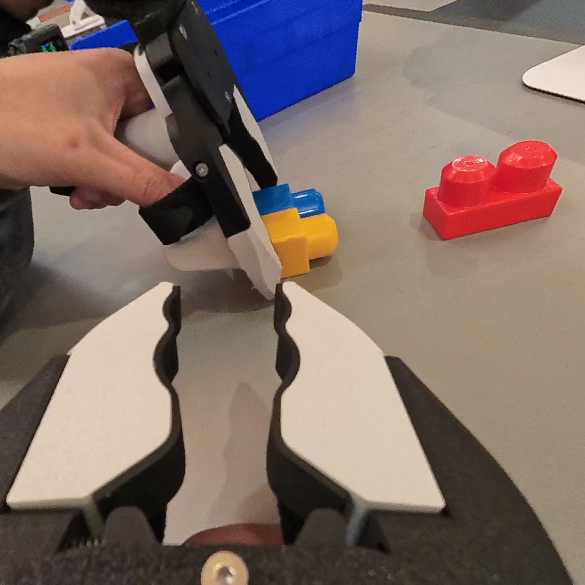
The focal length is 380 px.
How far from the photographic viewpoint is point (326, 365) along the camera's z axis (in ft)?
0.301

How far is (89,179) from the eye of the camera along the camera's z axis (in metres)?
0.179

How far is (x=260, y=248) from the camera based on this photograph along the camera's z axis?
0.203 meters

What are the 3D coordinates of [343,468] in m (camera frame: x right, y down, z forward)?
(0.008, 0.032, 0.068)

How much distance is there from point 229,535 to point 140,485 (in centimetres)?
10.9

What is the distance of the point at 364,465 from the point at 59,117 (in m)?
0.196

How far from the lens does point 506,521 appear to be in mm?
64

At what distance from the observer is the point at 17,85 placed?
0.539ft

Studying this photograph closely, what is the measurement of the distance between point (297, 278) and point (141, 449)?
0.194m

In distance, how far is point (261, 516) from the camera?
154 millimetres

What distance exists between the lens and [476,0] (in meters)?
0.585

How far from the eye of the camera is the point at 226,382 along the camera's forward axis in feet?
0.662

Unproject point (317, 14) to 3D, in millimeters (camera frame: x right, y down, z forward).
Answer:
(19, -271, 400)

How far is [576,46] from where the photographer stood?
1.388ft

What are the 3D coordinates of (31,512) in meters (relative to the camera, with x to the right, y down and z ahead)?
(-0.042, 0.035, 0.052)

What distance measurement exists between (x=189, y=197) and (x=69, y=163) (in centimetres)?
6.0

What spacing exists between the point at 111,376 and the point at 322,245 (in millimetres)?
180

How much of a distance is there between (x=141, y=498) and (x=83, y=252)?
0.987 ft
